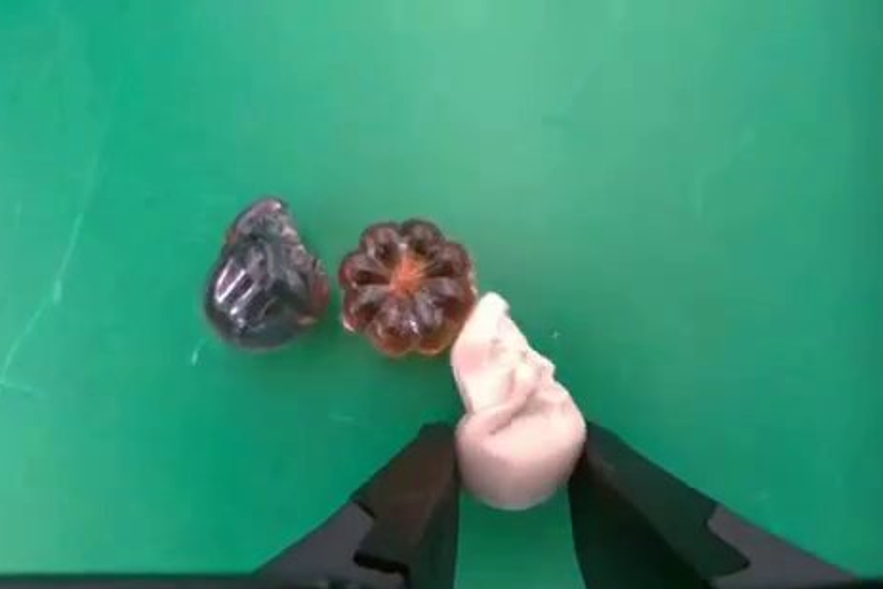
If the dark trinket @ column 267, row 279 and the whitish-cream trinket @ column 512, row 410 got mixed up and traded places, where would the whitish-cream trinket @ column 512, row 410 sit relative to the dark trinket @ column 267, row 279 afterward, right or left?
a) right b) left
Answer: b
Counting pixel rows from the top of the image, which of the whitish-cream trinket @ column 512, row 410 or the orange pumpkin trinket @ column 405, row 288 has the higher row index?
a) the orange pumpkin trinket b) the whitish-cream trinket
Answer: b
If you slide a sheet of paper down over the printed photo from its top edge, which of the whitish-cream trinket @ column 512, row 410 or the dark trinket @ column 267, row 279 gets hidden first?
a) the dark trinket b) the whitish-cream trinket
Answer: a
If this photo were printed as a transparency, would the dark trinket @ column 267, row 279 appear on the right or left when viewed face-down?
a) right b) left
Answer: a
